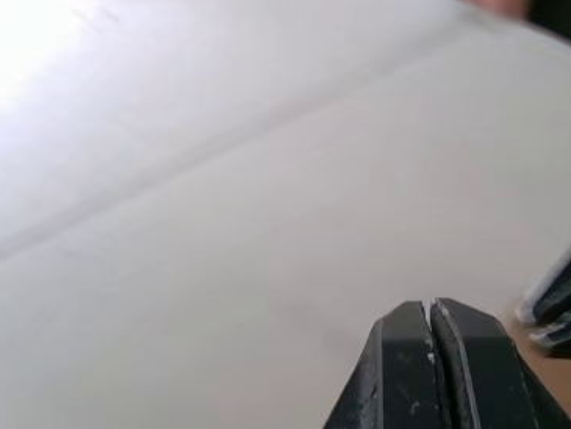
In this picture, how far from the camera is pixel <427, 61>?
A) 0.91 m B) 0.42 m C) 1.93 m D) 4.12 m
B
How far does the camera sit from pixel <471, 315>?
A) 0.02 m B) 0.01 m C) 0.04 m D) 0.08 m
D
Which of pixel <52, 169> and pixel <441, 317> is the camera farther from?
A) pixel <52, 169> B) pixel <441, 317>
A
